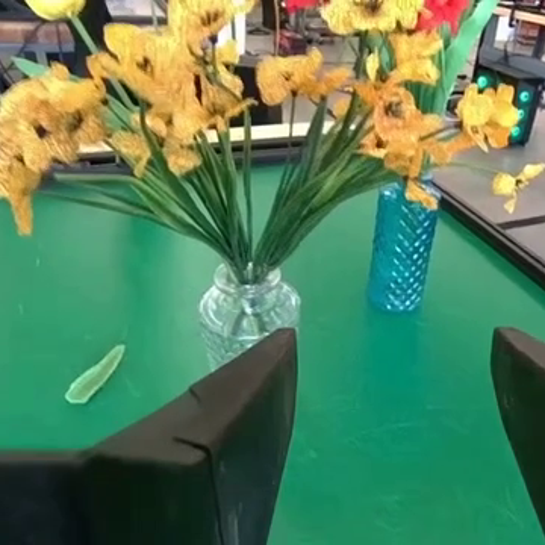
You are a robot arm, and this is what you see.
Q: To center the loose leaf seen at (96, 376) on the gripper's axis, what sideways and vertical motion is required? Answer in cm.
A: 21.0 left; 16.3 down
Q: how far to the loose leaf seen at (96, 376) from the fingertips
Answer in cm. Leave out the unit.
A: 35.7
